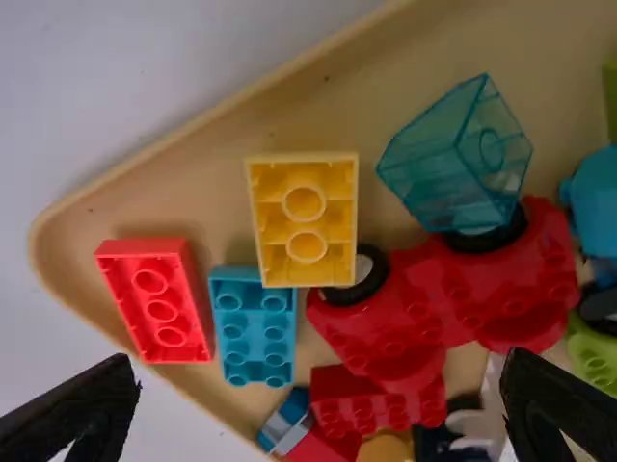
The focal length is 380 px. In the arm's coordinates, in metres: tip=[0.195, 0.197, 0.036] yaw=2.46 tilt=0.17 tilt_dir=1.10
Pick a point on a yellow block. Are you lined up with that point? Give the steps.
Yellow block: at (342, 221)
Going straight down, the gripper lands at: (313, 264)
Gap right in the image ≈ 0.010 m
Gap up in the image ≈ 0.015 m
Image right, in the arm's axes = (cos(yaw), sin(yaw)) = (cos(2.46), sin(2.46)) = (-0.777, 0.630)
Image up, in the arm's axes = (-sin(yaw), cos(yaw)) = (-0.630, -0.777)
Move = gap right × image right + gap up × image up = 0.010 × (-0.777, 0.630) + 0.015 × (-0.630, -0.777) = (-0.017, -0.005) m
Goal = tip + move = (0.195, 0.197) + (-0.017, -0.005) = (0.178, 0.192) m
Length of the move = √((-0.017)² + (-0.005)²) = 0.018 m
Lined up (within 0.02 m)? 0.018 < 0.02, so yes
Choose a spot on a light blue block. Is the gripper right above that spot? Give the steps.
Light blue block: at (255, 328)
Going straight down, the gripper lands at: (313, 264)
Gap right in the image ≈ -0.024 m
Gap up in the image ≈ -0.035 m
Image right, in the arm's axes = (cos(yaw), sin(yaw)) = (cos(2.46), sin(2.46)) = (-0.777, 0.630)
Image up, in the arm's axes = (-sin(yaw), cos(yaw)) = (-0.630, -0.777)
Move = gap right × image right + gap up × image up = -0.024 × (-0.777, 0.630) + (-0.035) × (-0.630, -0.777) = (0.041, 0.012) m
Goal = tip + move = (0.195, 0.197) + (0.041, 0.012) = (0.236, 0.209) m
Length of the move = √(0.041² + 0.012²) = 0.043 m
Lined up (within 0.02 m)? 0.043 ≥ 0.02, so no
